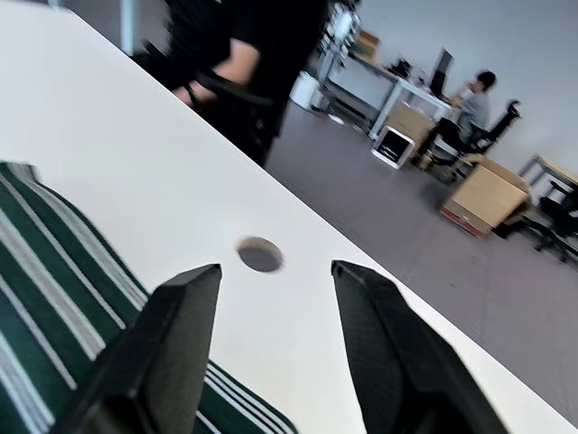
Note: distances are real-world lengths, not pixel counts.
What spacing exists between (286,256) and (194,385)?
19.4 cm

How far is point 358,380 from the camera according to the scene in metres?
0.074

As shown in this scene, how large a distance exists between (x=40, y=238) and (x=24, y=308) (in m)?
0.052

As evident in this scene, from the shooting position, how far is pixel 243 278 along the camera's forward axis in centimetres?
23.1

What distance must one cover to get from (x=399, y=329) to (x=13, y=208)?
0.820ft

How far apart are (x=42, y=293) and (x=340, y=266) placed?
17.5 cm

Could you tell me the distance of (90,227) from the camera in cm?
20.2

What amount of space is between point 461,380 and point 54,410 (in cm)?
17.3

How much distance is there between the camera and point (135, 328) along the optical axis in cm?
6.0

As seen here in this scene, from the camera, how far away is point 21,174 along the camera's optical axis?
208mm

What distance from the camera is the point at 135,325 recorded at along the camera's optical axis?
6.1 cm

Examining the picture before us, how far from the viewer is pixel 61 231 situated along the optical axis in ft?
0.622

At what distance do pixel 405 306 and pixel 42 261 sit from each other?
0.691 feet

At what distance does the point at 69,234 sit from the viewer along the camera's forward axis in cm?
19.1

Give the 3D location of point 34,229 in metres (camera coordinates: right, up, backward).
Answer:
(-0.169, 0.004, -0.183)

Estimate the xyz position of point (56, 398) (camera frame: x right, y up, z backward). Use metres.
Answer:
(-0.113, -0.079, -0.132)

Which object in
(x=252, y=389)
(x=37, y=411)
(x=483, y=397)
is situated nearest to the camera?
(x=483, y=397)

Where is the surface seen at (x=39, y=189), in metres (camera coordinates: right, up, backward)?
(-0.187, 0.035, -0.205)

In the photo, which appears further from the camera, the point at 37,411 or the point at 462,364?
the point at 37,411

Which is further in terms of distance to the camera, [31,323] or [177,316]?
[31,323]

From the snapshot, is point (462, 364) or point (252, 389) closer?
point (462, 364)

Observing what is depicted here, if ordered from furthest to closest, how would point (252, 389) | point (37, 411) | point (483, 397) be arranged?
1. point (252, 389)
2. point (37, 411)
3. point (483, 397)

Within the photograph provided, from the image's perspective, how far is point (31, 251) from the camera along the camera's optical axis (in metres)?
0.172
